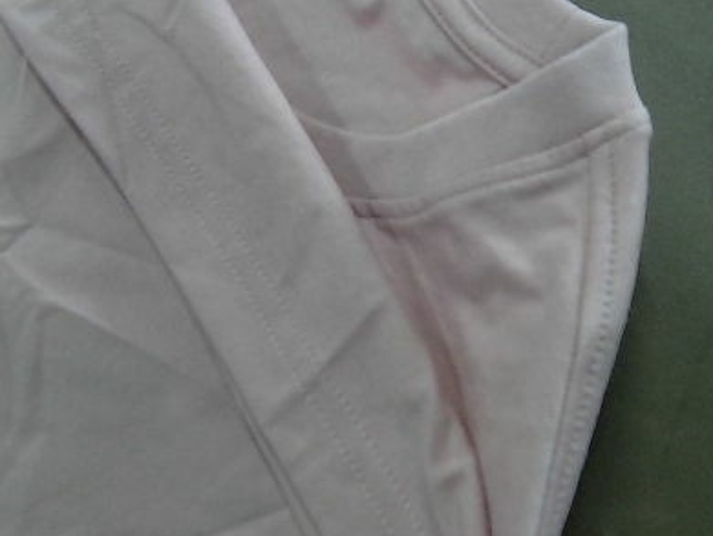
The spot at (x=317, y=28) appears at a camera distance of 0.22 metres.
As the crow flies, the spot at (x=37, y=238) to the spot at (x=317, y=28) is 0.09 metres.
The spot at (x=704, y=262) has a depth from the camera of 0.20 metres.
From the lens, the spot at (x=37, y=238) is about 0.23 metres away.
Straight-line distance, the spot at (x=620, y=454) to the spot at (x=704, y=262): 0.05 metres.
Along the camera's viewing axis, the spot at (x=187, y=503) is 0.21 metres out.
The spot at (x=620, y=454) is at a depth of 0.20 metres.
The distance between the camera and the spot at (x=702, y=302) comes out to 0.20 metres.
